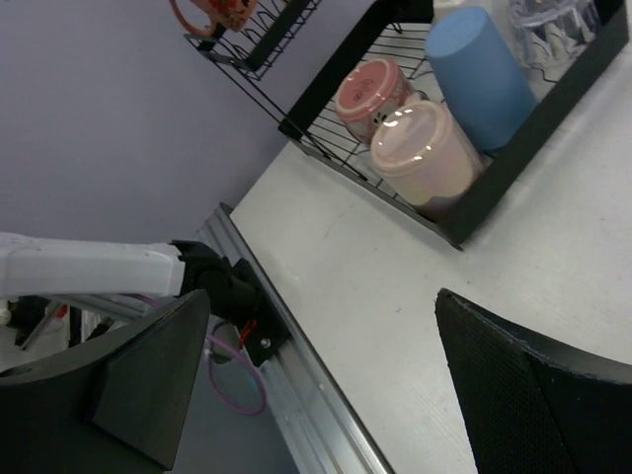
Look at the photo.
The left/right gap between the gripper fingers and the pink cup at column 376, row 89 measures 57 mm to the right.
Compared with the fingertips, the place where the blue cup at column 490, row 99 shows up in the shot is higher.
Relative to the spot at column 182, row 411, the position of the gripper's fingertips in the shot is higher.
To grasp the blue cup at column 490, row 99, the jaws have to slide right.
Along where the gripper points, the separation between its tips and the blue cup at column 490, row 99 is 266 mm.
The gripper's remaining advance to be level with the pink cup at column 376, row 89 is 305 mm.
